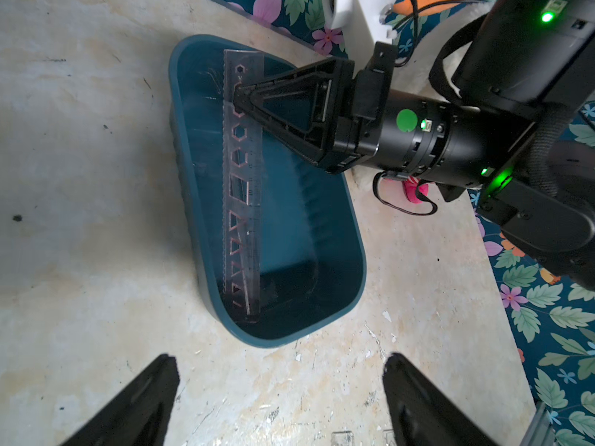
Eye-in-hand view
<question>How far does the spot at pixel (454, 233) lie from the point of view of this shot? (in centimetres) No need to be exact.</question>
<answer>About 58 cm from the camera.</answer>
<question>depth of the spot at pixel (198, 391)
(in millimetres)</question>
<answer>198 mm.</answer>
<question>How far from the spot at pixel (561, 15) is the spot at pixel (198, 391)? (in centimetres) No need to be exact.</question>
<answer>I'd say 31 cm.</answer>
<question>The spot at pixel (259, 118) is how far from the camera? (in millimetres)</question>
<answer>176 mm, roughly.</answer>
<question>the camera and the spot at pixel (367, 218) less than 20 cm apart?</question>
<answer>Nope.</answer>
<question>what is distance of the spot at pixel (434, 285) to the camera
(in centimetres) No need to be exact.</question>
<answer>Somewhere near 47 cm.</answer>
